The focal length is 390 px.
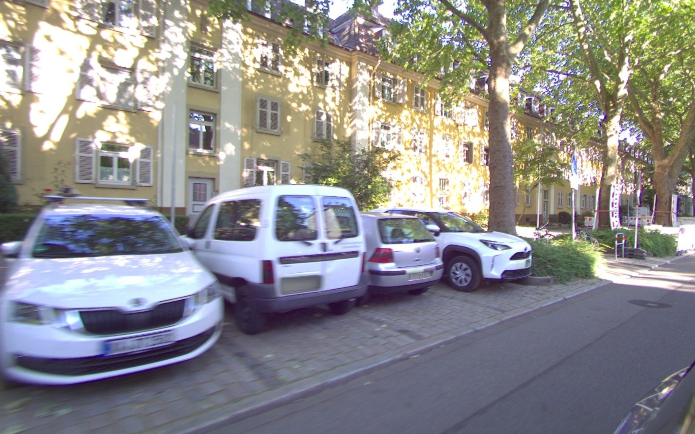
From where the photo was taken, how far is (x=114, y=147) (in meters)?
17.7

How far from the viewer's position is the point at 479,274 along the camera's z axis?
728 cm

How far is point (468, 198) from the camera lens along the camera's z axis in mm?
30101

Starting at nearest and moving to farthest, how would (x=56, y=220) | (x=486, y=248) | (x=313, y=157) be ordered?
1. (x=56, y=220)
2. (x=486, y=248)
3. (x=313, y=157)

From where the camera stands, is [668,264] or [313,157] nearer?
[668,264]

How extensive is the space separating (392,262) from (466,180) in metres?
25.7

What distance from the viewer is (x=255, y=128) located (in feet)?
61.2

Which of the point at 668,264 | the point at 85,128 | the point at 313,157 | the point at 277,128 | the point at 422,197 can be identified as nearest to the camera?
the point at 668,264

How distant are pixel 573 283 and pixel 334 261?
6.06 meters

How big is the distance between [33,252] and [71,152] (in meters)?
12.6

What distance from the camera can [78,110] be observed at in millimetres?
13864

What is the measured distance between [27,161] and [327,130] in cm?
1148

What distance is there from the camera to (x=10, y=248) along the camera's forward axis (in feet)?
12.0

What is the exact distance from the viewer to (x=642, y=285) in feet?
28.2

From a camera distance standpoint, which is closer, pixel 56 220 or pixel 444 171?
pixel 56 220

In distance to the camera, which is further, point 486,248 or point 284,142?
point 284,142

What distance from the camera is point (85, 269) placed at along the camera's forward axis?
10.9 feet

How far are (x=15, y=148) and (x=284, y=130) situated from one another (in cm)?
1077

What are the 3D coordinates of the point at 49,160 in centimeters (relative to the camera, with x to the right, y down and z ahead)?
(-1049, -192, 1335)

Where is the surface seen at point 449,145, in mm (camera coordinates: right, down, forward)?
(7388, -4990, 28398)

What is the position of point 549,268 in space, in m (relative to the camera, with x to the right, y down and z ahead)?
(4.44, 1.08, 8.68)

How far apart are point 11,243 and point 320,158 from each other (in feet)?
59.1

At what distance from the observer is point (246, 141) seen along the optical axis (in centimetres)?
1834
